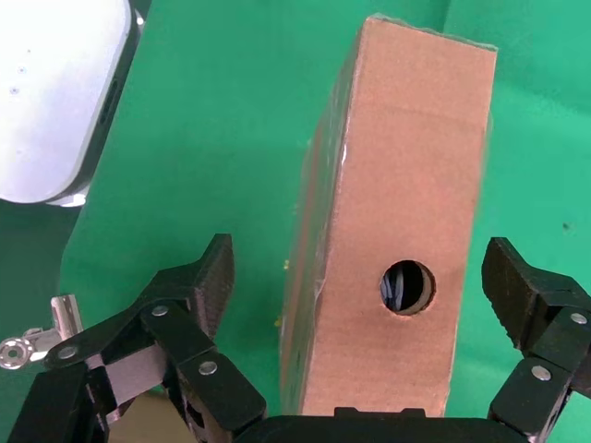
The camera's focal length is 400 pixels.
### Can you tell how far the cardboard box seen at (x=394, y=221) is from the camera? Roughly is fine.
0.14 m.

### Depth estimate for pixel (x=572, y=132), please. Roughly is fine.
0.37 m.

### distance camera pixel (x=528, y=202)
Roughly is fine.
0.37 m.

